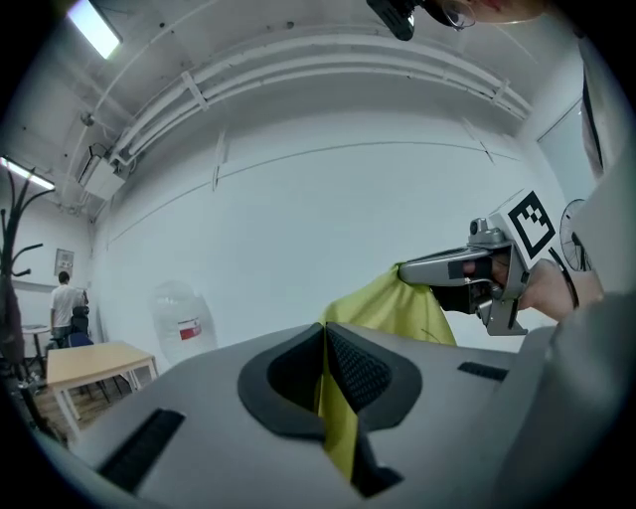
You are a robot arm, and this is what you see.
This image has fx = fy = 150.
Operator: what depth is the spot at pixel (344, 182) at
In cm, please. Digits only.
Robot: 87.7
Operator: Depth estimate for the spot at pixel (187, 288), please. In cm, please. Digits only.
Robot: 71.9
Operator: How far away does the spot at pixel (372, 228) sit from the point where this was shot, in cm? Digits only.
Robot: 80.6
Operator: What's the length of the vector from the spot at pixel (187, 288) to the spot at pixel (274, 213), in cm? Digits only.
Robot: 71.6
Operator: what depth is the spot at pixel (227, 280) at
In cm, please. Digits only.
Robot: 81.9
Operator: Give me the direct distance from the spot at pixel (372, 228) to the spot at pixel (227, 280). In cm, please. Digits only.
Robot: 91.0
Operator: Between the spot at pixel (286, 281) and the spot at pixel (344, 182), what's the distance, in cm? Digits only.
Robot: 68.9
